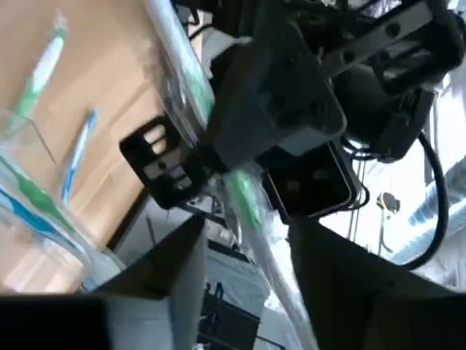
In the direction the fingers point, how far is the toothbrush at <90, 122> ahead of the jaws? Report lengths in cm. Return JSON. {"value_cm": 30.6}
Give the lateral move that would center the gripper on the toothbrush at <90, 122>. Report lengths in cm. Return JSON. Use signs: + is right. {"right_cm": -18.0}
